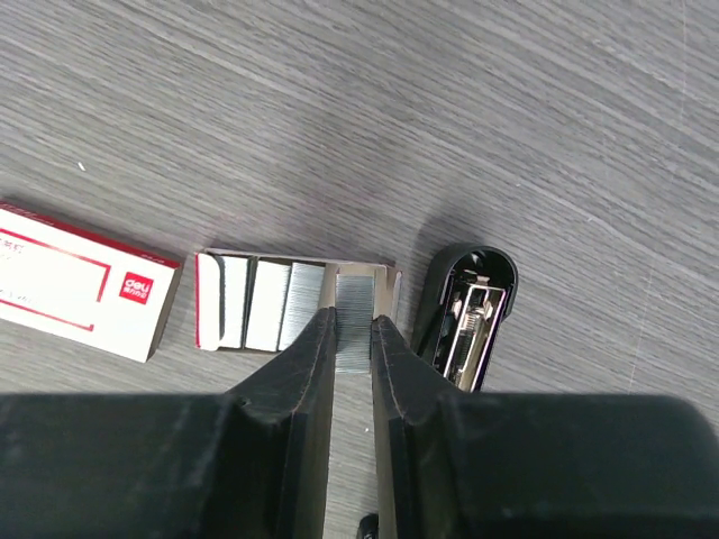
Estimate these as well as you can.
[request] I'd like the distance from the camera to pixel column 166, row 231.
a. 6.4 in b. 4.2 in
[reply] a
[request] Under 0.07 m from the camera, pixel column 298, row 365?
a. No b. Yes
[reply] a
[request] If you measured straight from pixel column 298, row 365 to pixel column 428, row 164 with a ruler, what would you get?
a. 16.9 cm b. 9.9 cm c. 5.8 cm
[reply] b
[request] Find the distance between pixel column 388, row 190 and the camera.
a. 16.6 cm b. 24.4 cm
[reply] a
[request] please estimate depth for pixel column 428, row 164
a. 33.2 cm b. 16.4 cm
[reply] b
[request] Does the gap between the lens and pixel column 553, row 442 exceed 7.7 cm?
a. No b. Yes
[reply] a
